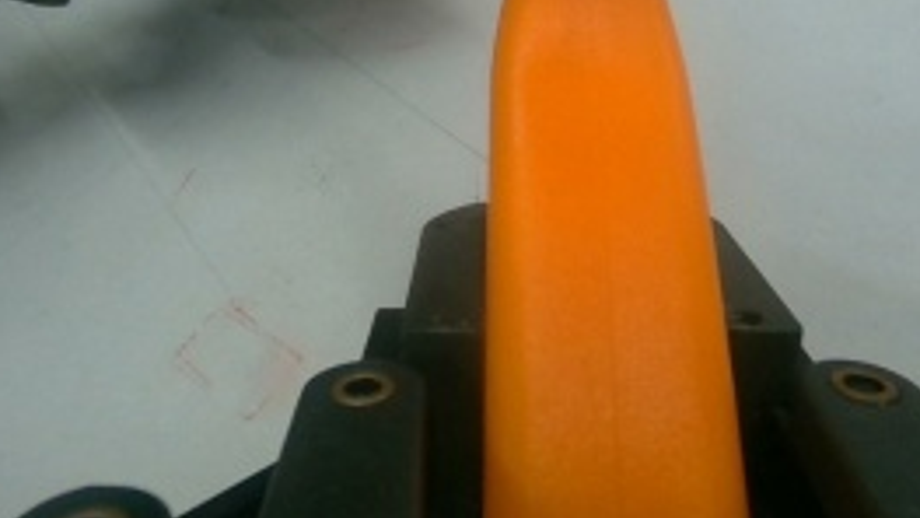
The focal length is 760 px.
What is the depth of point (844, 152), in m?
0.214
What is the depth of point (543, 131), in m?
0.084
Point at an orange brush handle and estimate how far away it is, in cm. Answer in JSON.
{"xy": [617, 495], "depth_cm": 6.7}
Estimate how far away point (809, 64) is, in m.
0.238
